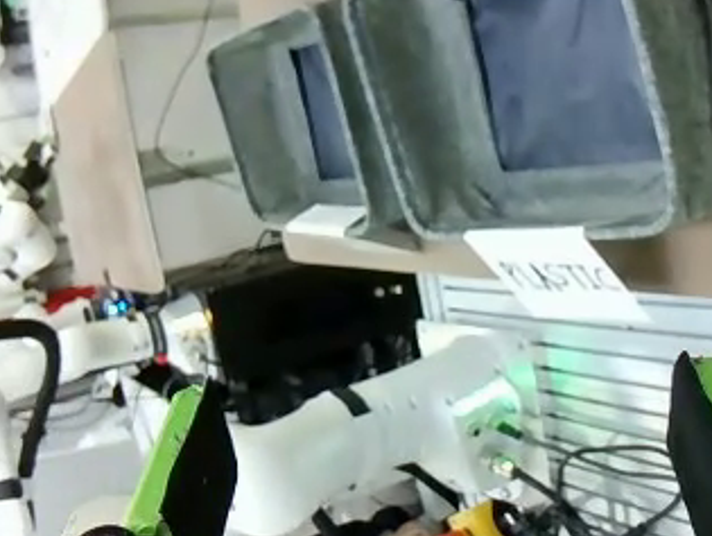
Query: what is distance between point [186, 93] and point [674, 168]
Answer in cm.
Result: 267 centimeters
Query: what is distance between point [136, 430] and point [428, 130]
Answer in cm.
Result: 229 centimeters
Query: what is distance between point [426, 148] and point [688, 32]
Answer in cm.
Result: 28 centimeters
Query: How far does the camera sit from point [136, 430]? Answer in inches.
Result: 107 inches
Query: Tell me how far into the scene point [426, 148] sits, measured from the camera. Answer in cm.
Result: 68 centimeters
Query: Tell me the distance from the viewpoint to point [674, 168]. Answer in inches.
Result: 17 inches
